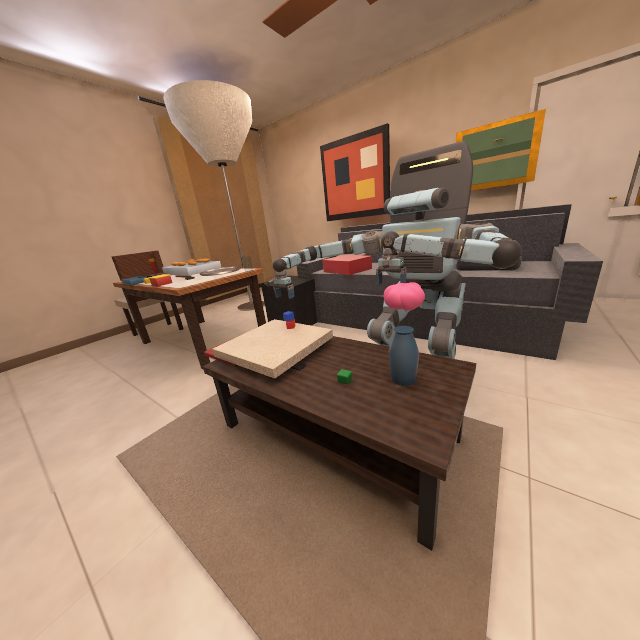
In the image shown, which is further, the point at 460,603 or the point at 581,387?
the point at 581,387

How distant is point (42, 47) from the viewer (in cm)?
244.0

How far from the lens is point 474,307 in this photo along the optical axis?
2011 mm

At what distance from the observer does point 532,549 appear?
0.848 m

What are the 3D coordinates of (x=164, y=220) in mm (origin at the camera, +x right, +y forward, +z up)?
(-2334, 3831, 1494)

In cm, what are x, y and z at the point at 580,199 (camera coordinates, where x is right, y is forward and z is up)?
(271.8, 266.2, 125.7)

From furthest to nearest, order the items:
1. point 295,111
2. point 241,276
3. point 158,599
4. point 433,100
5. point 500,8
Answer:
1. point 295,111
2. point 433,100
3. point 500,8
4. point 241,276
5. point 158,599

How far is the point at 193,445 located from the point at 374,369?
1.093 metres

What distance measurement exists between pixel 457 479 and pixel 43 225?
4.442 meters

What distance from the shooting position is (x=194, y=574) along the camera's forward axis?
883 mm

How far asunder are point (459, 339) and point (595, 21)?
3289 mm

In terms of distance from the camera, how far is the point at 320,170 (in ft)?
14.778

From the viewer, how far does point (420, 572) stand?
0.815 meters

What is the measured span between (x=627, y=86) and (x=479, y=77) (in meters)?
1.345

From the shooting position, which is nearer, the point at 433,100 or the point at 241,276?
the point at 241,276

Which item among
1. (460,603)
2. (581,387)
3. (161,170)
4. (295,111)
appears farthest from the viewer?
(295,111)

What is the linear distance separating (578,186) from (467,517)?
3.444 metres

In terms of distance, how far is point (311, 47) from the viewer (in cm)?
286.2

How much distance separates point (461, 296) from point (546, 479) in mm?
939

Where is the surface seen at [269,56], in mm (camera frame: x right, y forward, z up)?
(-580, 2930, 3026)

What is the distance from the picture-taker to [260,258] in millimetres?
4885

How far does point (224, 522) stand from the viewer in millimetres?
1022

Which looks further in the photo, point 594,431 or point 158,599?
point 594,431
